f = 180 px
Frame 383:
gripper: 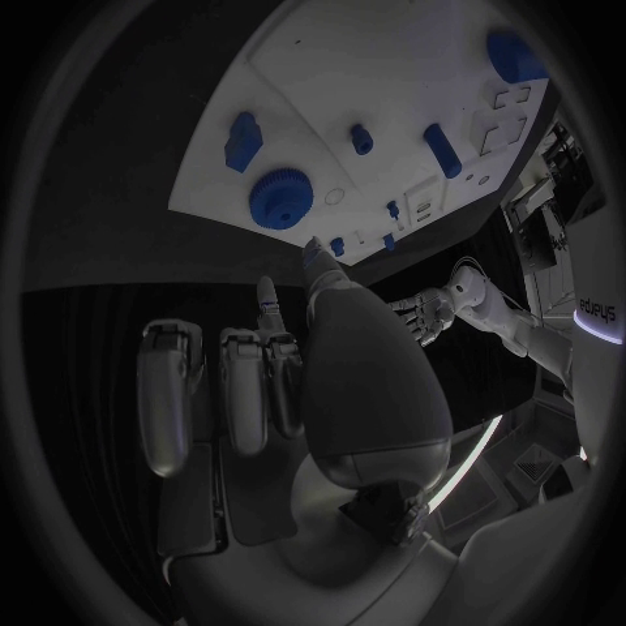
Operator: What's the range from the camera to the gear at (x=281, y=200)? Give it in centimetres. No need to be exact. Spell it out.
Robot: fourteen centimetres
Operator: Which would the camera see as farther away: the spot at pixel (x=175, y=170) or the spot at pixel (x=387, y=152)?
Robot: the spot at pixel (x=387, y=152)
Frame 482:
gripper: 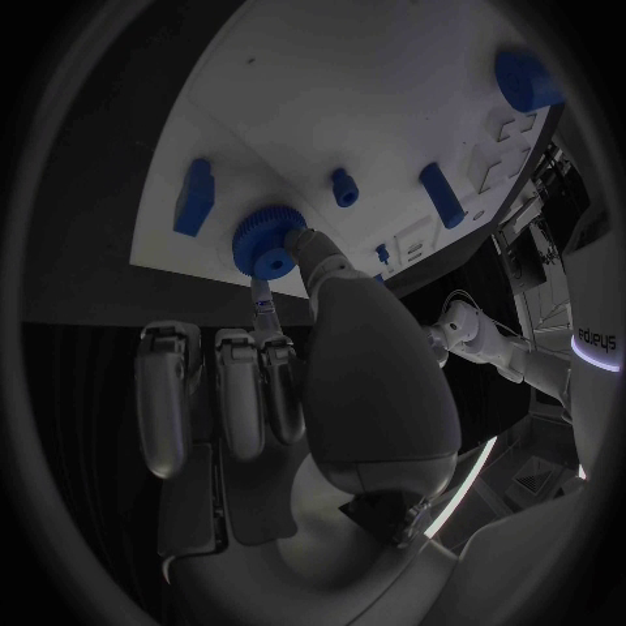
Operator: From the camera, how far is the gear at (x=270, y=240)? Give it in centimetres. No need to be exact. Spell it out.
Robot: twelve centimetres
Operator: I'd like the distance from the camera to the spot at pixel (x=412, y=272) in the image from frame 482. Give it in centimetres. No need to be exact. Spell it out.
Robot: thirty-eight centimetres
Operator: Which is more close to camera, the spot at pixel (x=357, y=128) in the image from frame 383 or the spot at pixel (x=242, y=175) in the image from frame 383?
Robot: the spot at pixel (x=357, y=128) in the image from frame 383
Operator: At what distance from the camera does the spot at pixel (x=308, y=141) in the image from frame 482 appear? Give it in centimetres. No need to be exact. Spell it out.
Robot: seven centimetres
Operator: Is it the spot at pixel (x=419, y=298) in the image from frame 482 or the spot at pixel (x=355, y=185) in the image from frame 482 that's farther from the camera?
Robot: the spot at pixel (x=419, y=298) in the image from frame 482
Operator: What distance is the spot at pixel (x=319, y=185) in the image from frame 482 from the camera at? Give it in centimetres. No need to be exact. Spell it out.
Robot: nine centimetres
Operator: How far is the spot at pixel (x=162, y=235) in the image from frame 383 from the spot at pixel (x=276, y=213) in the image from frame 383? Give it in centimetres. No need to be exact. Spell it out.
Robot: thirteen centimetres
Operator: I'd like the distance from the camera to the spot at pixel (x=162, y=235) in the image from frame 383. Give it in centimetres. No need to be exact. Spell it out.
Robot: fourteen centimetres
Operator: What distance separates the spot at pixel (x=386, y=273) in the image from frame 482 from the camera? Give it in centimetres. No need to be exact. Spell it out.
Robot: thirty-two centimetres
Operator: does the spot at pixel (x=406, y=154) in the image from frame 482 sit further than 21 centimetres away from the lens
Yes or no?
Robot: no
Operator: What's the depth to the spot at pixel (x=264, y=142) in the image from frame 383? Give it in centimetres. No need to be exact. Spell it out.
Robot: ten centimetres
